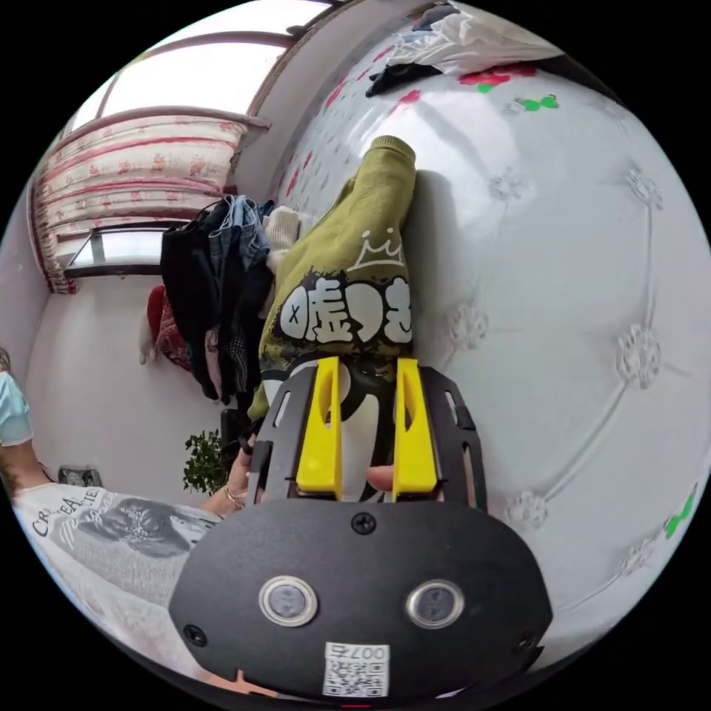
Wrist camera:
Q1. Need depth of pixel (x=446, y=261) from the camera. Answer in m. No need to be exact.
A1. about 0.19 meters

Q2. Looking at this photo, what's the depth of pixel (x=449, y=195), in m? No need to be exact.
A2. about 0.18 meters

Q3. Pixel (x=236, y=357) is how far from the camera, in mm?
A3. about 823 millimeters

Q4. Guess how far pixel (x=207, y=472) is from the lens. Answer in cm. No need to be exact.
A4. about 109 centimeters

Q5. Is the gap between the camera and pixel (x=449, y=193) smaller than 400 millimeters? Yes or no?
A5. yes

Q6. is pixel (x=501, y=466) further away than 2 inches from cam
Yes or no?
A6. yes

